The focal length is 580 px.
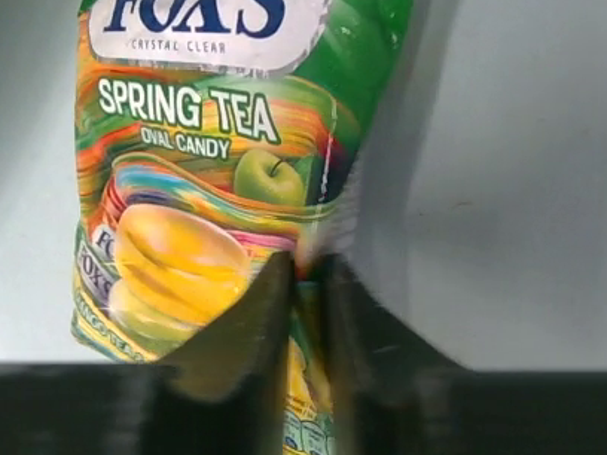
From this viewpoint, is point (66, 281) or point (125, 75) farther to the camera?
point (66, 281)

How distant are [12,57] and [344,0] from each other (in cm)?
20.4

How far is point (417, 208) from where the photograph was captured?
0.149m

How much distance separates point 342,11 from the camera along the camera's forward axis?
0.122 meters

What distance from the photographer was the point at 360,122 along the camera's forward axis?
12.8 cm

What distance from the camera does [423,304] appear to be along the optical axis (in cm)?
15.1

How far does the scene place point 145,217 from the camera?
0.168 metres

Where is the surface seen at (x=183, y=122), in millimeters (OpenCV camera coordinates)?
(-31, -28, 152)

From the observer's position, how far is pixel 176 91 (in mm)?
152

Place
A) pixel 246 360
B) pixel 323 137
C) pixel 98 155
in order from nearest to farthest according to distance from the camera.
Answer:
pixel 246 360
pixel 323 137
pixel 98 155

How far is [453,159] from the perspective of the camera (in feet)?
0.461

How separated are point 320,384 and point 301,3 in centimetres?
8.8

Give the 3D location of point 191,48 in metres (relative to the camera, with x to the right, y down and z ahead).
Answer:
(-0.029, -0.046, 0.146)

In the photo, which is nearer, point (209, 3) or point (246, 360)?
point (246, 360)

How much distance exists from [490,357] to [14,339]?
25.5cm

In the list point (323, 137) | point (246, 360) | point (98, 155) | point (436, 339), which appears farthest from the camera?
point (98, 155)

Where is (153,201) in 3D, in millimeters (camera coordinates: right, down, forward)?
(-42, -8, 165)

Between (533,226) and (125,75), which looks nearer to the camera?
(533,226)

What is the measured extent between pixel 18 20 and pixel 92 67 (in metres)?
0.115

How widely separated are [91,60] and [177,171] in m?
0.048

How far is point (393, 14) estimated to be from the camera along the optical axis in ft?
0.402

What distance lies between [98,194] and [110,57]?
0.042 meters

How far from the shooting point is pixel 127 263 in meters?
0.175
